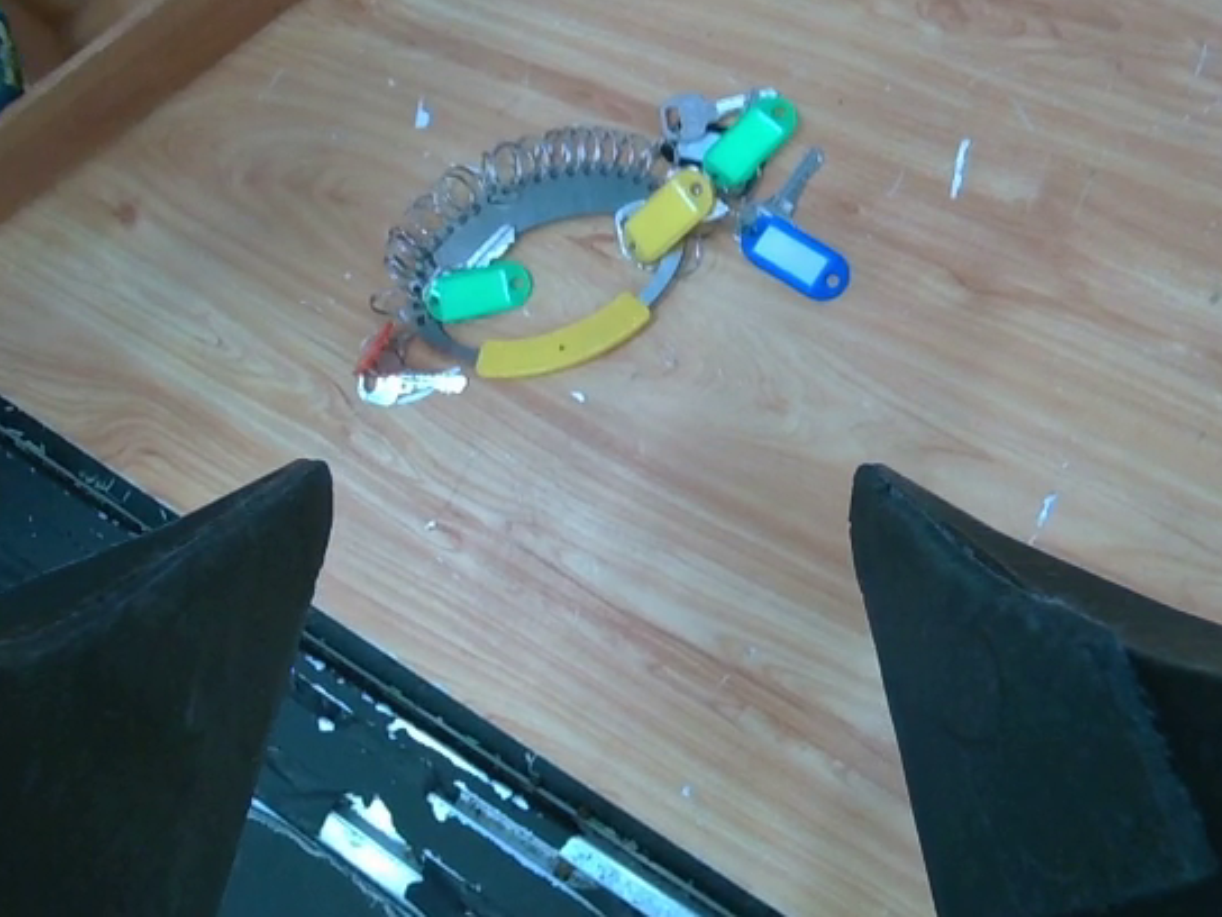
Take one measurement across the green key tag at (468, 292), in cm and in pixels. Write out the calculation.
Real size: about 5.0 cm
Opposite edges: (425, 301), (531, 281)
Apparent size = sqrt((531 - 425)^2 + (301 - 281)^2) = 108 px
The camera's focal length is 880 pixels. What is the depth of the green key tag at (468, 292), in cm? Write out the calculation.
Depth = focal length * real size / apparent size = 880 * 5.0 / 108 = 40.7 cm
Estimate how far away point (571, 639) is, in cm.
36.0
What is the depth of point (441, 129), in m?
0.428
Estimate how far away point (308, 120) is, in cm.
44.8
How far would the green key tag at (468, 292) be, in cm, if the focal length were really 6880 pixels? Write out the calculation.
Depth = focal length * real size / apparent size = 6880 * 5.0 / 108 = 318.5 cm
